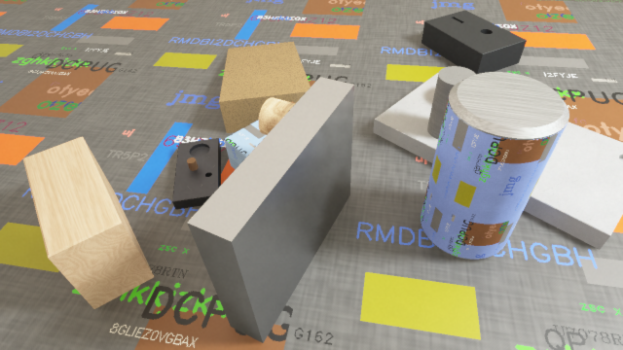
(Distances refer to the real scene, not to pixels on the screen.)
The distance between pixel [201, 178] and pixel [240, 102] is 9 centimetres.
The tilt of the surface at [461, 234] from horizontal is 90 degrees.
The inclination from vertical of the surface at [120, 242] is 0 degrees.
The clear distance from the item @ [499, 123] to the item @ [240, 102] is 15 centimetres.
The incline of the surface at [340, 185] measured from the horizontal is 90 degrees.
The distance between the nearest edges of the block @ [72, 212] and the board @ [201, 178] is 4 centimetres.
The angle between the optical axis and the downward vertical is 46 degrees.
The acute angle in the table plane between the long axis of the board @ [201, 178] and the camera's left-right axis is 80 degrees.
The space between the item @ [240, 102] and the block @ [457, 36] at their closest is 17 centimetres.
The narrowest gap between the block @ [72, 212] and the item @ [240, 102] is 12 centimetres.
